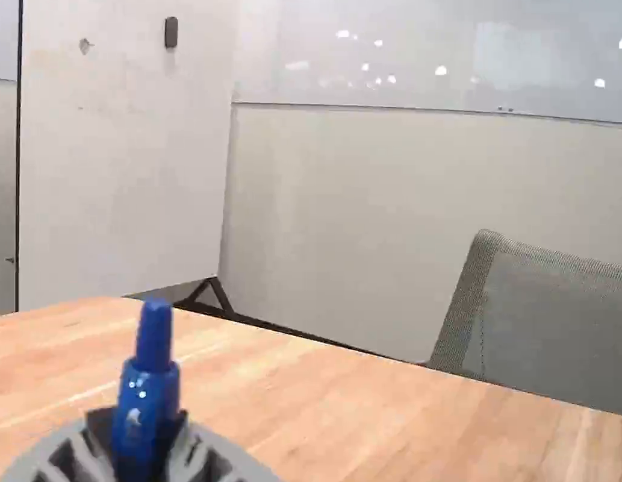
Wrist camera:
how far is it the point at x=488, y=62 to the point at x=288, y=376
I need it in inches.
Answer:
80 inches
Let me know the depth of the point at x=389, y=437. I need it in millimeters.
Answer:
640 millimeters
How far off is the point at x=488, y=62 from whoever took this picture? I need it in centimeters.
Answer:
245 centimeters
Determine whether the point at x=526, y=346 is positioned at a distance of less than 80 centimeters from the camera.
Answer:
no
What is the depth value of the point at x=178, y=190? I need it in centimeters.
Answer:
260 centimeters
